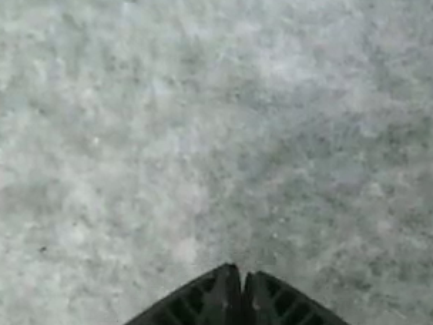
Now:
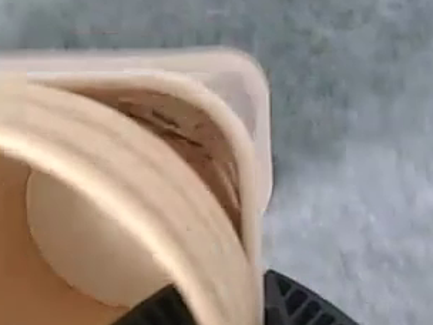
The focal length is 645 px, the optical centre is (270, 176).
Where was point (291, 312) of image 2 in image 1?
on the gripper
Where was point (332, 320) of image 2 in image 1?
on the gripper
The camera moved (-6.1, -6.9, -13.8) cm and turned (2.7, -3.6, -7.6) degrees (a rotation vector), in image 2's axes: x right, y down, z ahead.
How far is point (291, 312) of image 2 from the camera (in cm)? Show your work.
Same point in image 1: it moves with the camera, so can't triangulate
Depth by eye ≈ 11.5 cm
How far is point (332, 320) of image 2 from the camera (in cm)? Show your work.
Same point in image 1: it moves with the camera, so can't triangulate
Depth by eye ≈ 11.0 cm
